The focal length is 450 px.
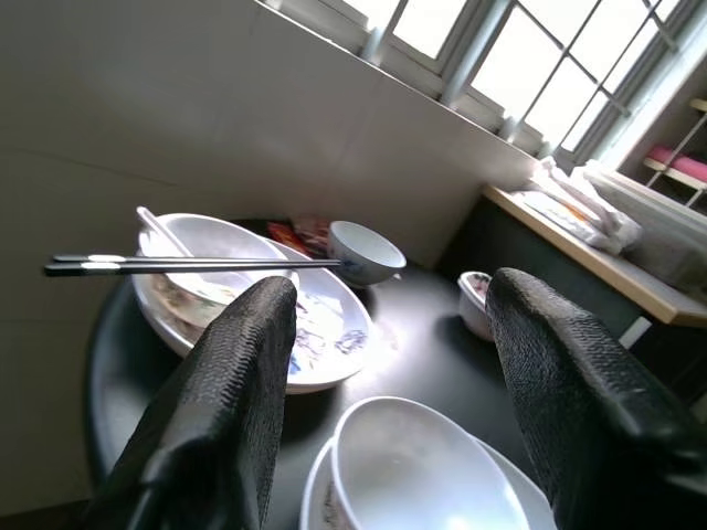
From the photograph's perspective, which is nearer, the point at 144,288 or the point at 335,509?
the point at 335,509

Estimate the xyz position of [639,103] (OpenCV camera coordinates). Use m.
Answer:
(0.701, -0.384, 1.072)

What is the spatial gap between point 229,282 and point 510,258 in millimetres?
581

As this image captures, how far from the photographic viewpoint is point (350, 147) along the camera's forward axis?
0.65 metres

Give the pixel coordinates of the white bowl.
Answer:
(425, 469)

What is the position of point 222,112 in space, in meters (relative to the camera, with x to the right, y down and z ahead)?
(-0.153, -0.177, 0.526)

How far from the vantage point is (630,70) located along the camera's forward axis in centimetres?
101.7

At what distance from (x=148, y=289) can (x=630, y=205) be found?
3.015ft

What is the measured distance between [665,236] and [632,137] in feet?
1.14

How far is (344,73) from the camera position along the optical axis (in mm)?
579

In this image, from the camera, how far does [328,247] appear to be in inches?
22.13

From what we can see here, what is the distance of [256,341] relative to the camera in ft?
0.23

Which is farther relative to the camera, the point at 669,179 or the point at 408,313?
the point at 669,179

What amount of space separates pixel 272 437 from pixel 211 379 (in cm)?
2.1

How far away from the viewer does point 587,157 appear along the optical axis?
113.0 centimetres

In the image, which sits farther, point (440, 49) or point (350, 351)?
point (440, 49)

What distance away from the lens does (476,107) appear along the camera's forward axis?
2.824 feet

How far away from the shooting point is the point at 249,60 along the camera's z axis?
1.660ft
